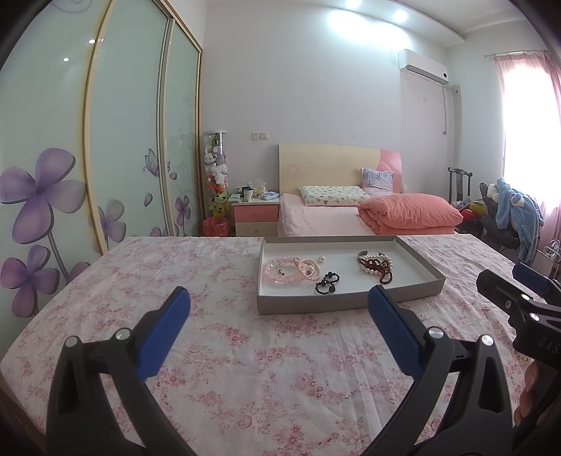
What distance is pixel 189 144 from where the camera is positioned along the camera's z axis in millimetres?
1906

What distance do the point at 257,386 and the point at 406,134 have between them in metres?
2.93

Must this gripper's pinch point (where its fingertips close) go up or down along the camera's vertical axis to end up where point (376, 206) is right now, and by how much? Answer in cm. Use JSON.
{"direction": "up", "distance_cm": 19.0}

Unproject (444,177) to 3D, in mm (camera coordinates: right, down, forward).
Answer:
(2415, -749, 2407)

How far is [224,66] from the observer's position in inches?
73.01

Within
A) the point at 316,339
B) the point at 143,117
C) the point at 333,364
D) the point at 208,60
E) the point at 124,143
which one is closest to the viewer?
the point at 333,364

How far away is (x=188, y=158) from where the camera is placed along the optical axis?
75.40 inches

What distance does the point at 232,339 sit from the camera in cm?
24.6

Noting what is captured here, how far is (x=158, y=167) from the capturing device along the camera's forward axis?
4.485 ft

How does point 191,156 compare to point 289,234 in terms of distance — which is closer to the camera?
point 289,234

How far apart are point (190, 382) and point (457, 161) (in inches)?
142.68

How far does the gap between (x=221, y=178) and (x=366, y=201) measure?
142.0 centimetres

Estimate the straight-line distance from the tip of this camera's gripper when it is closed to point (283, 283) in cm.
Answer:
23.8

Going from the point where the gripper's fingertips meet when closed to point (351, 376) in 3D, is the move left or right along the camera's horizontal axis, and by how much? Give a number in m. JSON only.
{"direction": "right", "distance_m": 0.080}

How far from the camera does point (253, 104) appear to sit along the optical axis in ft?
6.71

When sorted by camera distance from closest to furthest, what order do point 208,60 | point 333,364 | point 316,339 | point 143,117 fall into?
point 333,364, point 316,339, point 143,117, point 208,60

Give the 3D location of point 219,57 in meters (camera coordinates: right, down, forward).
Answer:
(-0.684, -1.946, 1.806)

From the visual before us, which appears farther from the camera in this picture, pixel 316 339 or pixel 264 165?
pixel 264 165

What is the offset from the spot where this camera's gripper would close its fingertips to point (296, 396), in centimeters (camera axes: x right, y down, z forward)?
(1.7, 13.5, 3.8)

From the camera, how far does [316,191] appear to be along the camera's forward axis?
2.06 meters

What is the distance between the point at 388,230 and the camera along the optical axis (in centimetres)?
125.6

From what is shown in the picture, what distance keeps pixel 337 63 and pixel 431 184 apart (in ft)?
6.65

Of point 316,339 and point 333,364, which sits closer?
point 333,364

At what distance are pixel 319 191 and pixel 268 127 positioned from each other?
894mm

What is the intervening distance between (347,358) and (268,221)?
1.93 metres

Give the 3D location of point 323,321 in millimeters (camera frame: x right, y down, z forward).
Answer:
(61, 129, 277)

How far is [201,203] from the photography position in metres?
2.33
